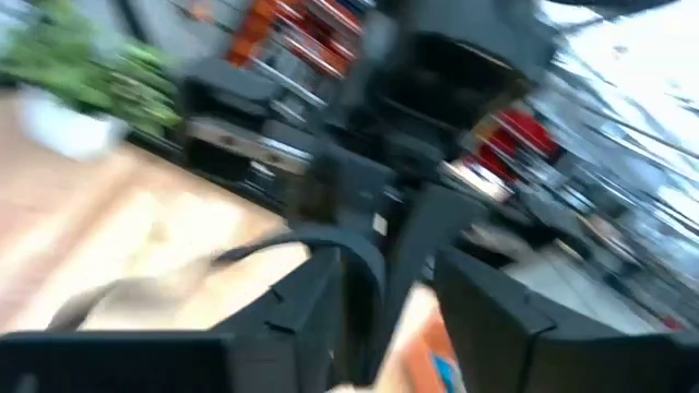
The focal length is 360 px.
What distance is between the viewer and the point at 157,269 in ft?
1.176

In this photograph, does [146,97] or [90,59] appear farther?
[146,97]

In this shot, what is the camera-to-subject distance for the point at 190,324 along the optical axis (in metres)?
0.333

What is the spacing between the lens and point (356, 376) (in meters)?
0.117

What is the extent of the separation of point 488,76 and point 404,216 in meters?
0.063

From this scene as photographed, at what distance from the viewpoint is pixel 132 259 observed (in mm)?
349

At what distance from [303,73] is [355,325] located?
2025 mm

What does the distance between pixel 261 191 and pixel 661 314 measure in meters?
5.478

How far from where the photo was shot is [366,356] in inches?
4.61

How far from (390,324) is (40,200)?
381mm

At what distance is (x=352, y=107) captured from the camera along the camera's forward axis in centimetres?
15.8

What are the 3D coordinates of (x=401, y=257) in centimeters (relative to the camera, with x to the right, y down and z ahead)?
(1.9, 2.2, 13.3)

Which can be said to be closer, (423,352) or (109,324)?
(109,324)

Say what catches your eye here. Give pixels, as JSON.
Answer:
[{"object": "band", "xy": [355, 272]}]

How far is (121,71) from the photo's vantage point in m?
0.362

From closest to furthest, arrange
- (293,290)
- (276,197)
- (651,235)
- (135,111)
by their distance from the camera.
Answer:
(293,290) < (135,111) < (276,197) < (651,235)

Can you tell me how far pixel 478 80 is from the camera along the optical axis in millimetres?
138

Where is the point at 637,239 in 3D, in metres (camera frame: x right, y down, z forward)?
(3.322, 0.474, 4.085)
